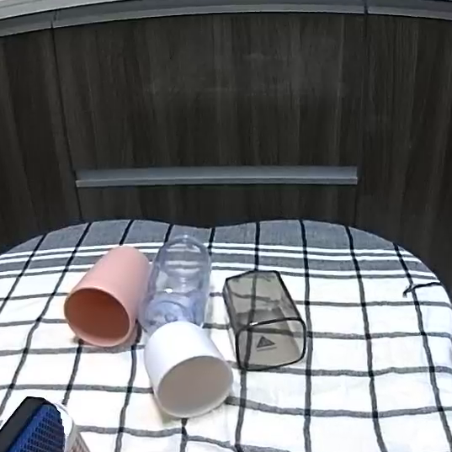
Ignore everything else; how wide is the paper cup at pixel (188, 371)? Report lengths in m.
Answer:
0.062 m
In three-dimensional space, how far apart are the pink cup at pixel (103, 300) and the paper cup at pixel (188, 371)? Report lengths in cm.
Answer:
16.0 cm
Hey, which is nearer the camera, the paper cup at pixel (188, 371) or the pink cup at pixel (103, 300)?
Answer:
the paper cup
